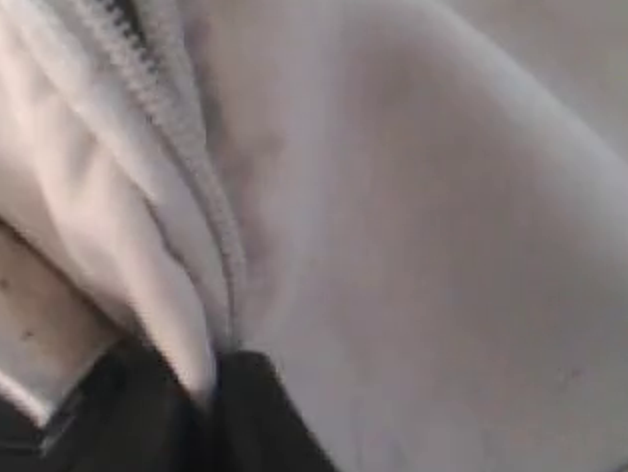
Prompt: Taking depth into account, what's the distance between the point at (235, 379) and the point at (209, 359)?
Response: 0.3 in.

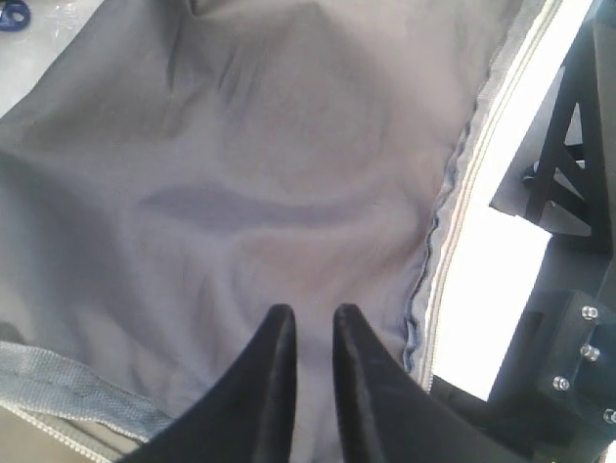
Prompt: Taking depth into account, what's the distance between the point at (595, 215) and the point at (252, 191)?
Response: 14.2 in.

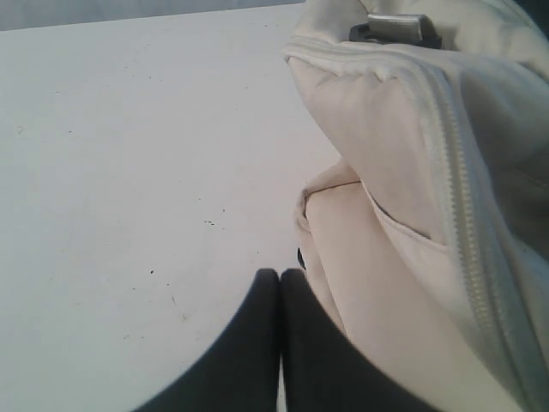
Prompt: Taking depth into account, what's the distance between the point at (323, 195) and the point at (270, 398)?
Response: 10.4 in.

